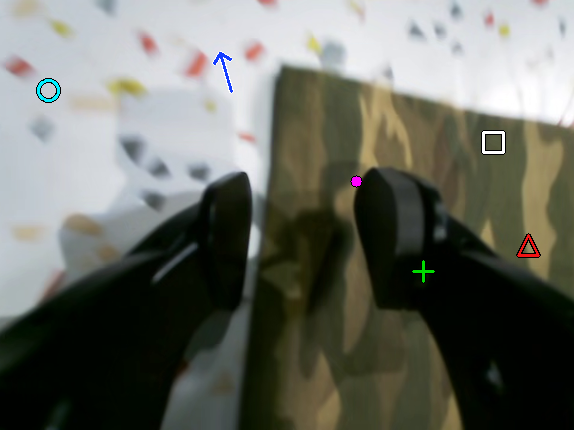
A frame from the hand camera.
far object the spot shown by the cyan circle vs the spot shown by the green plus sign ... The spot shown by the cyan circle
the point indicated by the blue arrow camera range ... 13.8 centimetres
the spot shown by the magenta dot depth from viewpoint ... 13.3 centimetres
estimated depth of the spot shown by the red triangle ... 13.5 centimetres
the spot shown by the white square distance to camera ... 14.1 centimetres
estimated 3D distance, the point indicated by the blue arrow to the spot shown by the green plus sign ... 11.7 centimetres
